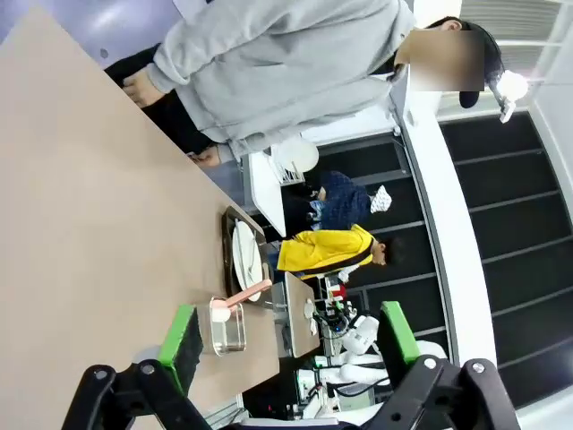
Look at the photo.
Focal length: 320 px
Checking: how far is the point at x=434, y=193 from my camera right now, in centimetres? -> 462.3 centimetres.
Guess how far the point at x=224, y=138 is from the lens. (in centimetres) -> It's about 91.8 centimetres away.
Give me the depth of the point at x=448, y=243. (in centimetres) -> It's roughly 434.1 centimetres from the lens.
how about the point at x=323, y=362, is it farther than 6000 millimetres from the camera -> nope
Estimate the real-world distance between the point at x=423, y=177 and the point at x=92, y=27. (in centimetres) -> Close to 470.4 centimetres.
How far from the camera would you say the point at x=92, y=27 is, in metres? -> The camera is 1.445 metres from the point at x=92, y=27.
